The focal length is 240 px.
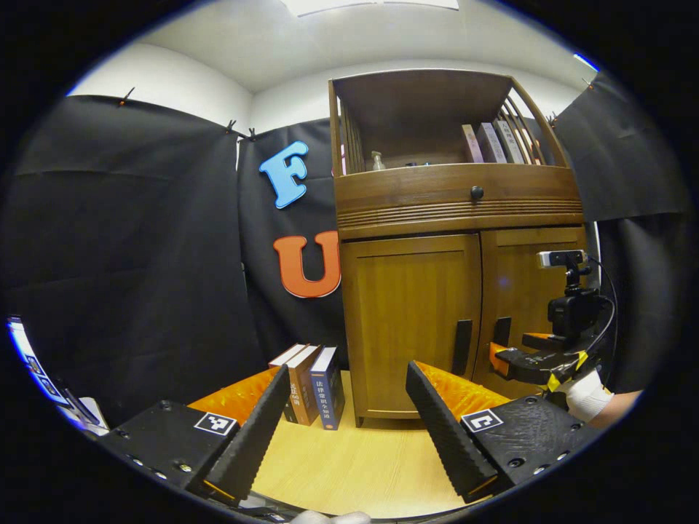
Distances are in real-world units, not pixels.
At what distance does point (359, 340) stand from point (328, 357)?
0.139 metres

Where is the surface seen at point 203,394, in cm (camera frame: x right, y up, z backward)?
(-60.3, -61.5, -66.9)

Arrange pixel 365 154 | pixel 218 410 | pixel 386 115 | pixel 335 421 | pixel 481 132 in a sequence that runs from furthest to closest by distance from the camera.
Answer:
pixel 365 154 → pixel 386 115 → pixel 481 132 → pixel 335 421 → pixel 218 410

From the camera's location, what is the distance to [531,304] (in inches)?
14.72

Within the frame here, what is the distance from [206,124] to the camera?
0.786m

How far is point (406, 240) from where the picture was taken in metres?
0.432

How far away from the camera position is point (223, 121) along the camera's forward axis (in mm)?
1054

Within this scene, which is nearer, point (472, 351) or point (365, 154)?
point (472, 351)

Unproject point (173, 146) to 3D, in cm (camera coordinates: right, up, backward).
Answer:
(-74.3, 55.7, -65.2)

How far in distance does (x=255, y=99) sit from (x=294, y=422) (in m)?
2.182

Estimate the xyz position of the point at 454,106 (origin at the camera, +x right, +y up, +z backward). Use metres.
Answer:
(0.362, 0.613, -0.572)

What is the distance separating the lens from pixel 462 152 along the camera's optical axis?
28.55 inches

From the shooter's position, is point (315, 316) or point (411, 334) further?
point (315, 316)

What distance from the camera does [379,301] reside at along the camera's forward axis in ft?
1.492

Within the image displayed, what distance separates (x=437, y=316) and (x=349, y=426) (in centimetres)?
45.3

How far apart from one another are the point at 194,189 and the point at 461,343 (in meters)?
1.103

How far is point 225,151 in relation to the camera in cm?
92.3

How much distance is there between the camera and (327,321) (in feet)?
3.215

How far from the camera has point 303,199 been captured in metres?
0.977

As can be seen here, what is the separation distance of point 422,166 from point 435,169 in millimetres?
27

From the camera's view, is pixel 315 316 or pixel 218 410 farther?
pixel 315 316

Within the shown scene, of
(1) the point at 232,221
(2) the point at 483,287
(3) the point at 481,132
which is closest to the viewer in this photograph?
(2) the point at 483,287

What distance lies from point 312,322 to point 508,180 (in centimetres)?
93.5
